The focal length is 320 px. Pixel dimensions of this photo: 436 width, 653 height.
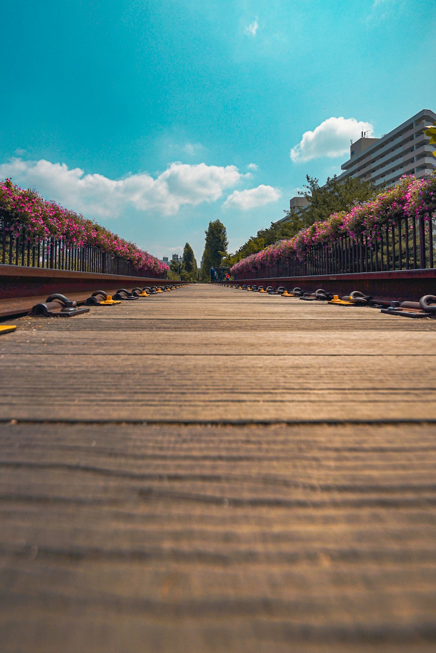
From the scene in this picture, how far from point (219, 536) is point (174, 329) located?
1.59 meters

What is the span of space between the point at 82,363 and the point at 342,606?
0.99 meters

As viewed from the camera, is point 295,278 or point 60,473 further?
point 295,278

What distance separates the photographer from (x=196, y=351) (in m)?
1.29

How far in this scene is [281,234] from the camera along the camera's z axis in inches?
1588

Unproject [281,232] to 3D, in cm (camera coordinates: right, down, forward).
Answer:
(797, -1185, 3991)

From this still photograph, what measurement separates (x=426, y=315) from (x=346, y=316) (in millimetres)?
532

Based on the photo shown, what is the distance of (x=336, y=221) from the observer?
7.93m

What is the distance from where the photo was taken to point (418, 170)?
56.8 m

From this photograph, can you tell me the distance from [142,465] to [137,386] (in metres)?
0.39

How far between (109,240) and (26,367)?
522 inches

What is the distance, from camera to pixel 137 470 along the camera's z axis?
462 millimetres

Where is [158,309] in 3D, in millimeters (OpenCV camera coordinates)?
(-575, -160, 3051)

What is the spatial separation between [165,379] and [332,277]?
5027 mm

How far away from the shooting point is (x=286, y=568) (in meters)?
0.32

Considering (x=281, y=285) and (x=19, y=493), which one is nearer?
(x=19, y=493)

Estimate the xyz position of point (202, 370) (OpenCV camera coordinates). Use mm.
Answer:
(-51, 140, 1005)

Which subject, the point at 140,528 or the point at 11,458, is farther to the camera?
the point at 11,458

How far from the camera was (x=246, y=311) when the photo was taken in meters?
3.10

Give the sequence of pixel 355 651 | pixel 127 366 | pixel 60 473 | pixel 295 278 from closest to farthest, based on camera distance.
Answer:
pixel 355 651
pixel 60 473
pixel 127 366
pixel 295 278

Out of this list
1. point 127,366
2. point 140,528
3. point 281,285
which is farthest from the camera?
point 281,285

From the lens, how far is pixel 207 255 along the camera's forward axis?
252 ft

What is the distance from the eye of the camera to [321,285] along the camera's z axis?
245 inches
